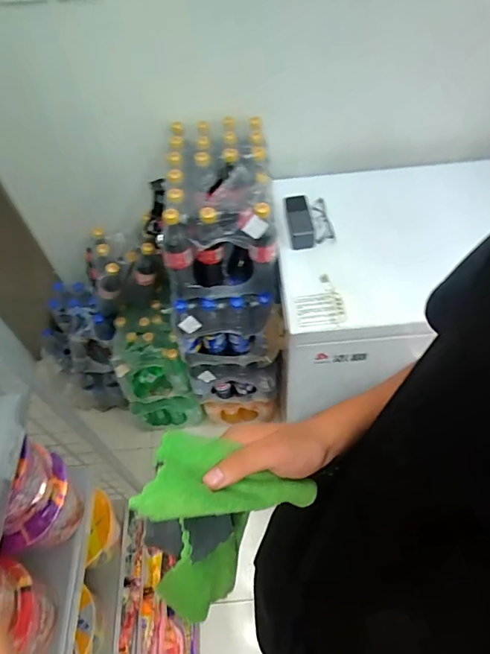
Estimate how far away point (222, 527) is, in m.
0.30
